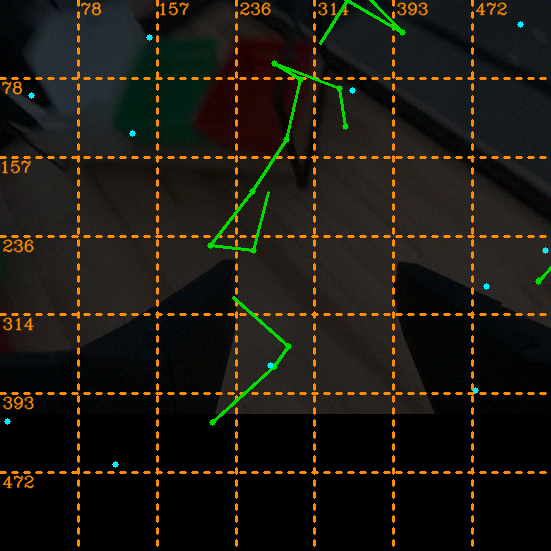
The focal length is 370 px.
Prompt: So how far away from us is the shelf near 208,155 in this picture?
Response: 51.1 centimetres

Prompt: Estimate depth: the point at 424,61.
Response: 167.9 centimetres

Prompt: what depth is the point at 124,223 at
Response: 53.5 centimetres

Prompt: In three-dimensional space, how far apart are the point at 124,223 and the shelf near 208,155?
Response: 15.7 centimetres

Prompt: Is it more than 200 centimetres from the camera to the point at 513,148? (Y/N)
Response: N

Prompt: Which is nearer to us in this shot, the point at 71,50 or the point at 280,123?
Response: the point at 280,123

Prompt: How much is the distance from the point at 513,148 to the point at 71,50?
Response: 145.9 centimetres

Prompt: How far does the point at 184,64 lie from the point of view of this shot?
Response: 55.9 centimetres

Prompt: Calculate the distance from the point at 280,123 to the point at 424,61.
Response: 156.4 centimetres

